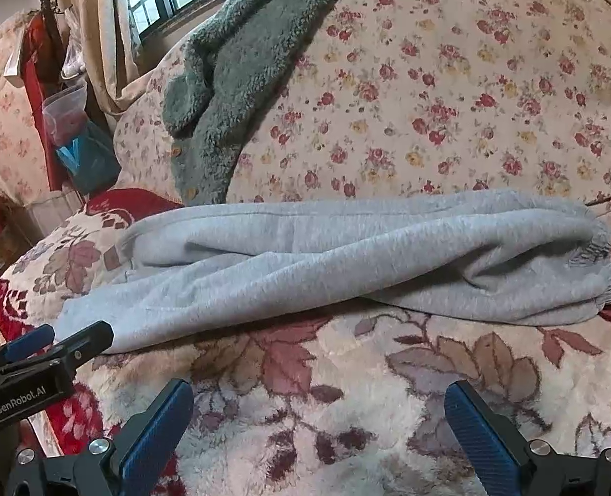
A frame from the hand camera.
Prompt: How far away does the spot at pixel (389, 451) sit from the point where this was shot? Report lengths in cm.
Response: 16.1 centimetres

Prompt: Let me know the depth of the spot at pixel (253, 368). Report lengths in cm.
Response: 25.4 centimetres

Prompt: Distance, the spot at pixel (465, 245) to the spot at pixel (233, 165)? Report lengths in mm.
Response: 463 millimetres

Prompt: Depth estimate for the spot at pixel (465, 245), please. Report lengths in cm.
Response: 21.4 centimetres

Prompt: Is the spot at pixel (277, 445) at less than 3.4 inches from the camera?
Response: no

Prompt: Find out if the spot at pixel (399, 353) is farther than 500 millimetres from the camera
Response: no

